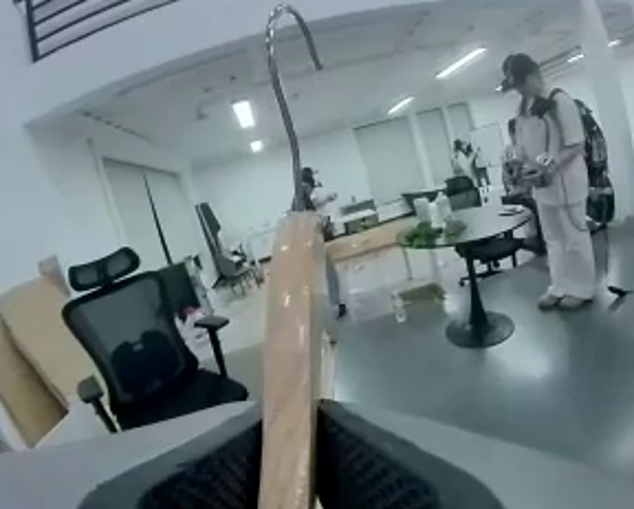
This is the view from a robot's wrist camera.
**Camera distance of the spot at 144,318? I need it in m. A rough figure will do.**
1.6

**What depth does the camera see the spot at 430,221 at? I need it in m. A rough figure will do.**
2.0

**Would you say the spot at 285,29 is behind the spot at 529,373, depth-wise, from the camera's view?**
yes

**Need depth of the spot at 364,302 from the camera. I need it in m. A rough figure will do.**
3.6

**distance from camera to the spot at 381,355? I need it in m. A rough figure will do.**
2.4

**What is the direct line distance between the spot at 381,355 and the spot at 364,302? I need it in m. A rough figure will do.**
1.3

